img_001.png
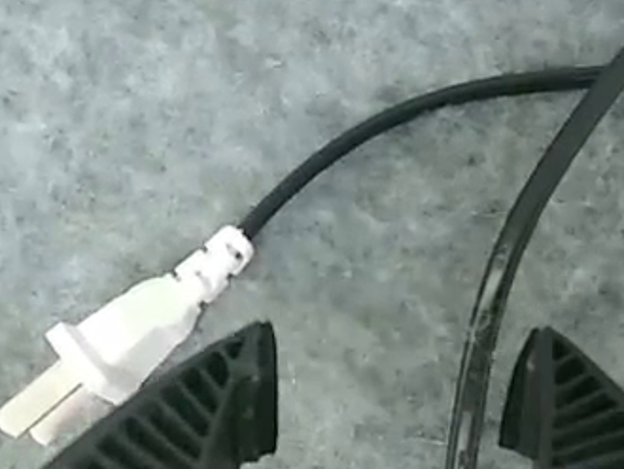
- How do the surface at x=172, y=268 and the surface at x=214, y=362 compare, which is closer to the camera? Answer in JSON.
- {"result": "surface at x=214, y=362"}
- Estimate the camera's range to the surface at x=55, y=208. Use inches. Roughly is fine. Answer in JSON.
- {"result_in": 7}
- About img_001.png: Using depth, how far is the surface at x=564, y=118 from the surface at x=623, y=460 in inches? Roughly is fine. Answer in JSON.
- {"result_in": 3}
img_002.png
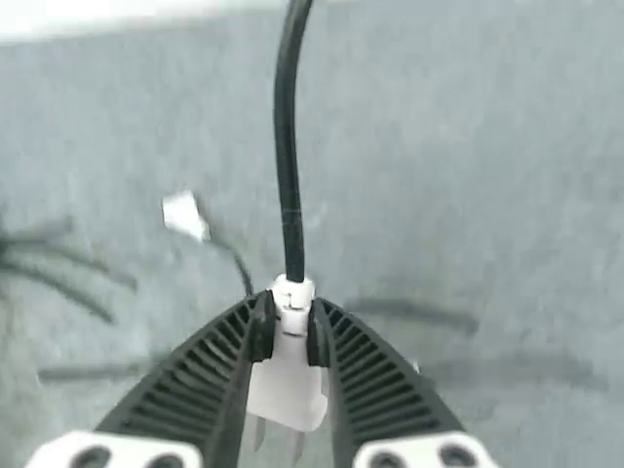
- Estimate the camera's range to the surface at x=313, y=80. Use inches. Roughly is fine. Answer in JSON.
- {"result_in": 16}
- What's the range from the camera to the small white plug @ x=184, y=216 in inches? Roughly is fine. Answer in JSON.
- {"result_in": 14}
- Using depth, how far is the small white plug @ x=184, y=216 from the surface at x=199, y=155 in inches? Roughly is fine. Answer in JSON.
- {"result_in": 2}
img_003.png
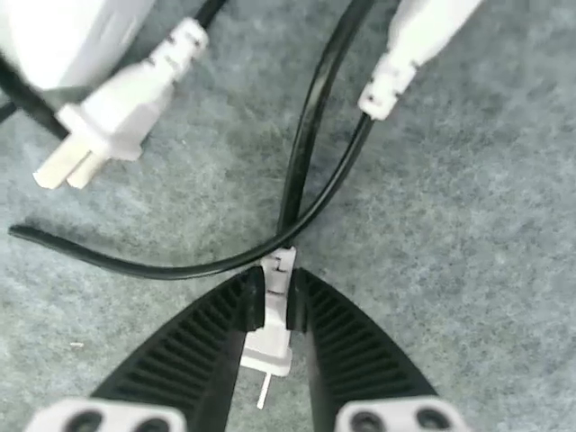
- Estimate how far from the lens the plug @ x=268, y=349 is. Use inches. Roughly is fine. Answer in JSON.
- {"result_in": 5}
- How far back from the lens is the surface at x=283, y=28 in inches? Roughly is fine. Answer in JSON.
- {"result_in": 4}
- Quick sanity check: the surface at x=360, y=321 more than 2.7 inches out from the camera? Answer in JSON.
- {"result": true}
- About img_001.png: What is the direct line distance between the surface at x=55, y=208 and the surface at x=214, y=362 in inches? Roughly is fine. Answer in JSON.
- {"result_in": 3}
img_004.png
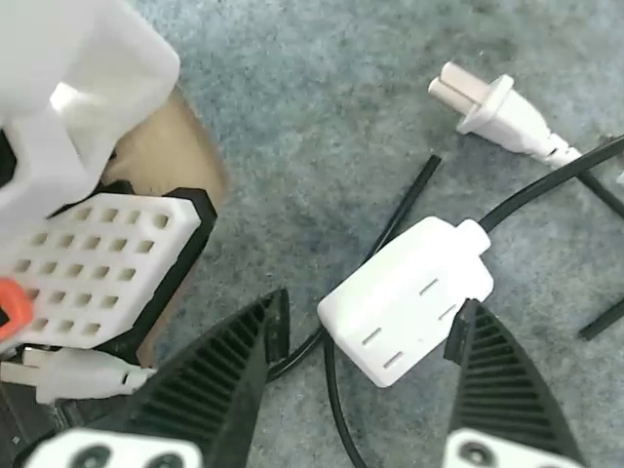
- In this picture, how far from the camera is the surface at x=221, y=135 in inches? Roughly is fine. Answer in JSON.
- {"result_in": 7}
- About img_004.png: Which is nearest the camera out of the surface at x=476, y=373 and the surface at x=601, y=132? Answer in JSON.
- {"result": "surface at x=476, y=373"}
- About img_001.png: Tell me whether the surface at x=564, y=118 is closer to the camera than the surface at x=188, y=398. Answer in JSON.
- {"result": false}
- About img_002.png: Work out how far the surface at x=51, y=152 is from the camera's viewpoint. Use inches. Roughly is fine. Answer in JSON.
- {"result_in": 15}
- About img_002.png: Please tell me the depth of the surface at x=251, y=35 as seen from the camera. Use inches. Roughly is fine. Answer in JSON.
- {"result_in": 17}
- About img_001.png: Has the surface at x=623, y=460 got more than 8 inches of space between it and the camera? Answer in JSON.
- {"result": false}
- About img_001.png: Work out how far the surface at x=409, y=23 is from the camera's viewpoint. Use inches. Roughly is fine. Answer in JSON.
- {"result_in": 7}
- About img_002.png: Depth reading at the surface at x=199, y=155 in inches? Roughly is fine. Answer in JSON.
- {"result_in": 15}
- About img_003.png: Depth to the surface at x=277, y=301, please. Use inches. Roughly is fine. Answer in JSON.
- {"result_in": 5}
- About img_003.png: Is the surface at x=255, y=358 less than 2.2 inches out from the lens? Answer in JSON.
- {"result": false}
